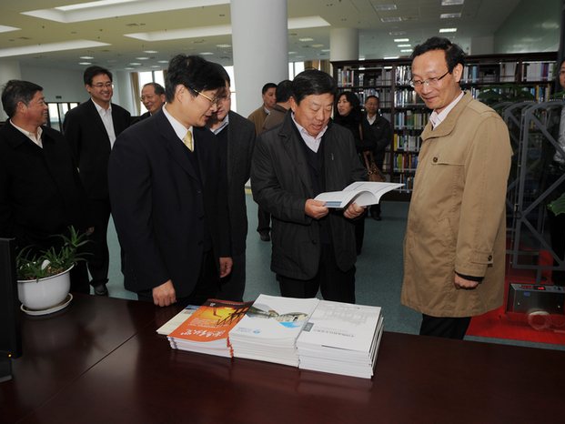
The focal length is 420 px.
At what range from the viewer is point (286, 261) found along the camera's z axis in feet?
6.83

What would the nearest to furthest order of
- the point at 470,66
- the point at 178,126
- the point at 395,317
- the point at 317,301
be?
the point at 317,301 → the point at 178,126 → the point at 395,317 → the point at 470,66

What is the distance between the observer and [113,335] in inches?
54.3

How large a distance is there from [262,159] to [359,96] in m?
5.40

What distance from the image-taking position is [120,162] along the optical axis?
1.58 metres

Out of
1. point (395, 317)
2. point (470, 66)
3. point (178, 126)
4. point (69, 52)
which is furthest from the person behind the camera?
point (69, 52)

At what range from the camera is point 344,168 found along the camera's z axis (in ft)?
6.95

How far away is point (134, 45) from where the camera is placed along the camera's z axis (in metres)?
14.3

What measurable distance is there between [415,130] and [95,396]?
6.91 metres

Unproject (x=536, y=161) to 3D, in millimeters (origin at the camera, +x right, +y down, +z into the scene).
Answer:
(1983, -395, 3202)

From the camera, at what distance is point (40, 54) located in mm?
15647

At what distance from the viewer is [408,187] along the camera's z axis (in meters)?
7.18

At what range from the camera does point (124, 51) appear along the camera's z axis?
15740mm

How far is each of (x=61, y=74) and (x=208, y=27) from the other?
1142cm

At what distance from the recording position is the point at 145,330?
1401 millimetres

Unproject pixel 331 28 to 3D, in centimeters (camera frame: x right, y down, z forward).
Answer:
(146, -542, 1232)

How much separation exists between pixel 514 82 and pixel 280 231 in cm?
614

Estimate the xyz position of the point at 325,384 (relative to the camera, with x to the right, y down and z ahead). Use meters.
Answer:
(0.11, 0.44, 1.08)

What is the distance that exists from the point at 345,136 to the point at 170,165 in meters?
0.93

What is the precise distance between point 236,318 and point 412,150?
627cm

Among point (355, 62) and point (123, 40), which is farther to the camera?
point (123, 40)

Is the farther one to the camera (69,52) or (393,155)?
(69,52)
